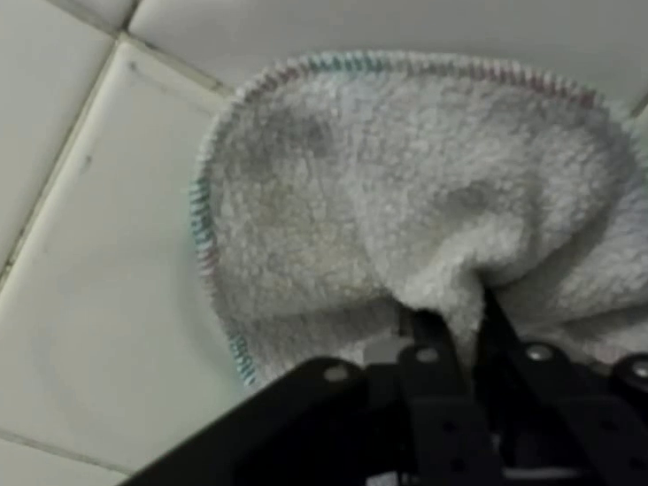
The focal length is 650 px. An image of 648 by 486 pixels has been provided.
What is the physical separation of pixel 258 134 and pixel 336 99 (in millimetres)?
19

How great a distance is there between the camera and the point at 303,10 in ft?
0.435

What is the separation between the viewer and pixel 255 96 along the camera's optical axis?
13.7cm

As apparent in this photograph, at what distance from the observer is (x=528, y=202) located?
0.466ft

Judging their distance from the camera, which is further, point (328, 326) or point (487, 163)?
point (328, 326)

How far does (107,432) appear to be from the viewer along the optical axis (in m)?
0.177

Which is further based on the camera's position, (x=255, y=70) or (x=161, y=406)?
(x=161, y=406)

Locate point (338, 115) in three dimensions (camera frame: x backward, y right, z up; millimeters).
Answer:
(-139, 3, 27)

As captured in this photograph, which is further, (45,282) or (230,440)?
(45,282)

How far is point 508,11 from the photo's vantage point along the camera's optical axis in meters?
0.138

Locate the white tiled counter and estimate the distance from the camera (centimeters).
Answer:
(11,139), 13.6 centimeters

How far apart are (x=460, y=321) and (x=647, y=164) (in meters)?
0.052

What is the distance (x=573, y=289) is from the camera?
0.492ft

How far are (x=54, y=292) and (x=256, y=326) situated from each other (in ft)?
0.158

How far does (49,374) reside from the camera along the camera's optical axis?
0.165 meters

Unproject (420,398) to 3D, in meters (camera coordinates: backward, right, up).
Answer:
(-0.105, 0.016, -0.025)

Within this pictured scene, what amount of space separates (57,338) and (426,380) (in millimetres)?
94

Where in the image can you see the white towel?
(304, 190)

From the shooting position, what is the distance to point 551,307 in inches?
5.99
